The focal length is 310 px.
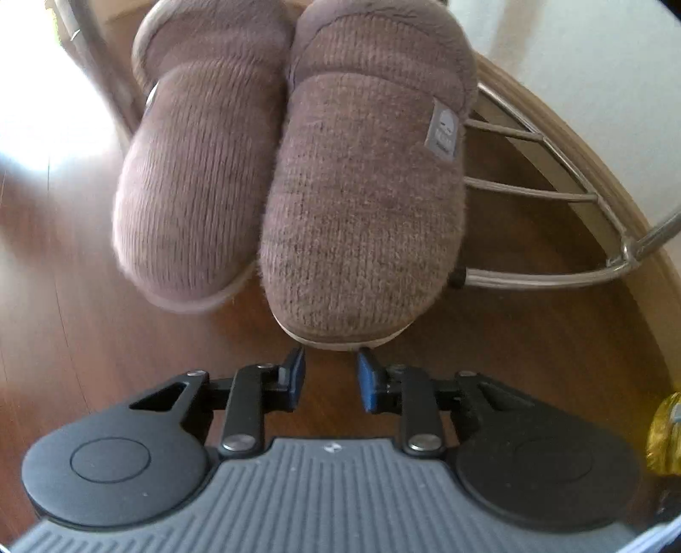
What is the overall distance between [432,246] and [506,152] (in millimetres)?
259

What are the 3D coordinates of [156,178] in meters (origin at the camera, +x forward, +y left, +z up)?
(0.154, 0.098, 0.054)

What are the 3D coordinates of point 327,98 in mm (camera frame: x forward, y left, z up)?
(152, 3, 94)

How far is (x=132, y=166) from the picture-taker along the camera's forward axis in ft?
0.527

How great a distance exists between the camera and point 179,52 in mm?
151

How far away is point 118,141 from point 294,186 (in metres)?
0.344

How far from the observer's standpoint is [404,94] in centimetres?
15.0

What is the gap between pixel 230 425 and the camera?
0.064 meters

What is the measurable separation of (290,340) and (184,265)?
0.356 feet

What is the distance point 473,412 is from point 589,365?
28.6cm

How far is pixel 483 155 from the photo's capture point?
312mm

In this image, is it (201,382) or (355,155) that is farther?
(355,155)

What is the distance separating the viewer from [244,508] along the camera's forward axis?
1.59 inches

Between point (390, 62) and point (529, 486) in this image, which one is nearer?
point (529, 486)

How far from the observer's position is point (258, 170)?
0.171 metres

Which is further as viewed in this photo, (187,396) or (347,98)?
(347,98)

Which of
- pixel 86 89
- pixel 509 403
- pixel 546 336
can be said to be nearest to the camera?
pixel 509 403

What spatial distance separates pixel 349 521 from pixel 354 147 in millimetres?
150

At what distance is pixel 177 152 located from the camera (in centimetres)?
15.4

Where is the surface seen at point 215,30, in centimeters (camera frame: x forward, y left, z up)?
(14.6, 7.3, 15.3)

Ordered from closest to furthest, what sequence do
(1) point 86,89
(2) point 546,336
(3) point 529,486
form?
1. (3) point 529,486
2. (2) point 546,336
3. (1) point 86,89

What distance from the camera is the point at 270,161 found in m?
0.176

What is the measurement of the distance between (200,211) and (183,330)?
12.7 cm
